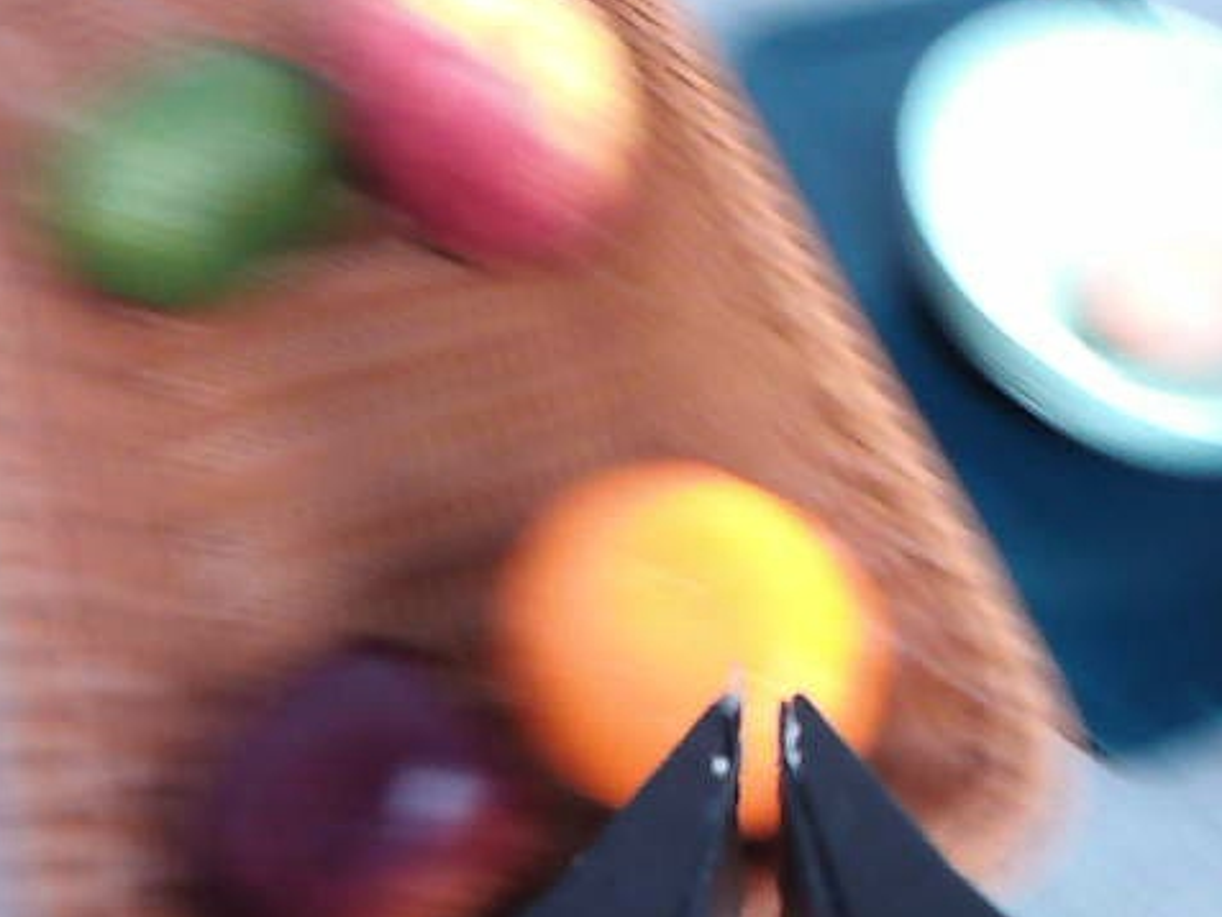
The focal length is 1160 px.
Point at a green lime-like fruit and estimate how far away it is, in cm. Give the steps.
Location: (201, 167)
Edges: (62, 257), (327, 91)
Size in pixels = √((327 − 62)² + (257 − 91)²) = 313 px
Physical size ≈ 7.7 cm
Distance from the camera = focal length × physical size / size in pixels = 1160 × 7.7 / 313 = 28.5 cm
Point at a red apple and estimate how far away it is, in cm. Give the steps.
Location: (490, 85)
Edges: (347, 99), (639, 99)
Size in pixels = 639 − 347 = 292 px
Physical size ≈ 7.8 cm
Distance from the camera = focal length × physical size / size in pixels = 1160 × 7.8 / 292 = 31.0 cm
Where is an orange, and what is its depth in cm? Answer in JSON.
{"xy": [667, 590], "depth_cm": 23.7}
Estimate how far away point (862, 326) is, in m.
0.360
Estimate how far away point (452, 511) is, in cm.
30.4
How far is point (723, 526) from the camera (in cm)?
24.6
